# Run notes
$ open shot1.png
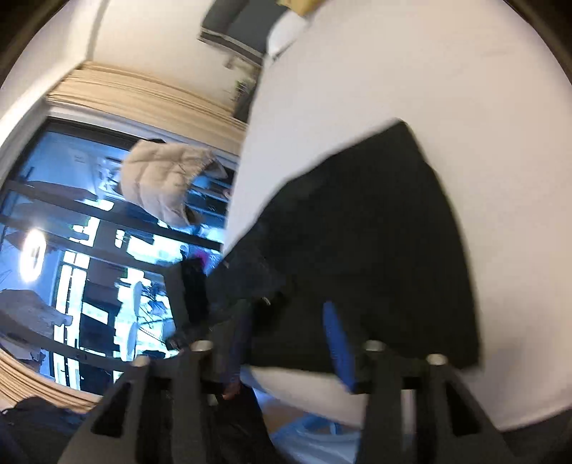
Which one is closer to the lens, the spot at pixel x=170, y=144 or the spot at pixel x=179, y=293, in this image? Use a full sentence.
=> In the comparison between the spot at pixel x=170, y=144 and the spot at pixel x=179, y=293, the closer to the camera is the spot at pixel x=179, y=293.
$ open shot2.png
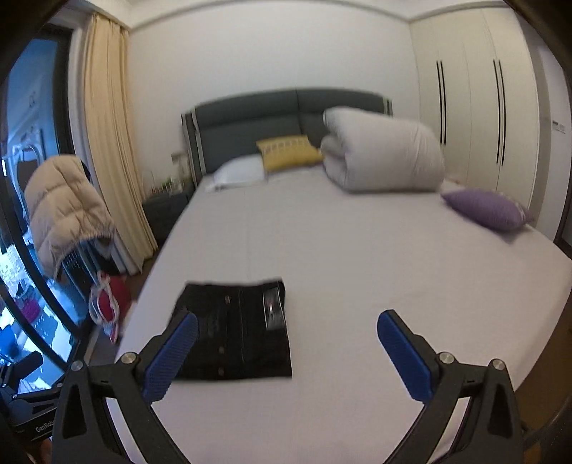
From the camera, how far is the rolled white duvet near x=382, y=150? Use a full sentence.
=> The distance from the camera to the rolled white duvet near x=382, y=150 is 0.84m.
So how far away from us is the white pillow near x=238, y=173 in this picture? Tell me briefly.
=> The white pillow near x=238, y=173 is at a depth of 1.34m.
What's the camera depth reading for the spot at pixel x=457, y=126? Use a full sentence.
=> The estimated depth of the spot at pixel x=457, y=126 from the camera is 1.52m.
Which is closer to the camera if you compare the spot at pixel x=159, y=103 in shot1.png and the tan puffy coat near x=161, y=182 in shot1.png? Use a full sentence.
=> The spot at pixel x=159, y=103 in shot1.png and the tan puffy coat near x=161, y=182 in shot1.png differ in depth, and the closer of them is the tan puffy coat near x=161, y=182 in shot1.png.
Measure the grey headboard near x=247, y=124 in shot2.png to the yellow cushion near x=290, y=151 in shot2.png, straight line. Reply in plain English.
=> Straight-line distance, the grey headboard near x=247, y=124 in shot2.png to the yellow cushion near x=290, y=151 in shot2.png: 0.49m.
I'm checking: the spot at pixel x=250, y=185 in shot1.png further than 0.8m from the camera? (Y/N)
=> N
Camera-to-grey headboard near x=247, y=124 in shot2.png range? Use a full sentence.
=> Looking through the camera, the grey headboard near x=247, y=124 in shot2.png is about 1.51m away.
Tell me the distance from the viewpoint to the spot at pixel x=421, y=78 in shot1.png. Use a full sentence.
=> Along the camera's viewing axis, the spot at pixel x=421, y=78 in shot1.png is 0.17m out.
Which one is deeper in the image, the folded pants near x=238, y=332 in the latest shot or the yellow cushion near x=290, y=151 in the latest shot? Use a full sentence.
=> Comparing the yellow cushion near x=290, y=151 in the latest shot with the folded pants near x=238, y=332 in the latest shot, the object at greater depth is the yellow cushion.
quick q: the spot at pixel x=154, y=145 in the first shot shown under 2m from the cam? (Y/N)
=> Y
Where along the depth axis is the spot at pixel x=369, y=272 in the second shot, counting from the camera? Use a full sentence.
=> The picture puts the spot at pixel x=369, y=272 in the second shot at a depth of 0.53m.
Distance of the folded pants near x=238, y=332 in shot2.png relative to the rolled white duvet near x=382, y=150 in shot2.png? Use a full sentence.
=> The distance separating the rolled white duvet near x=382, y=150 in shot2.png and the folded pants near x=238, y=332 in shot2.png is roughly 0.90m.
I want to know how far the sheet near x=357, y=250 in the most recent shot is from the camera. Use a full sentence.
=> The distance from the camera to the sheet near x=357, y=250 in the most recent shot comes out to 0.61m.
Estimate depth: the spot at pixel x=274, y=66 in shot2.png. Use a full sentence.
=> The spot at pixel x=274, y=66 in shot2.png appears at a camera distance of 1.35m.
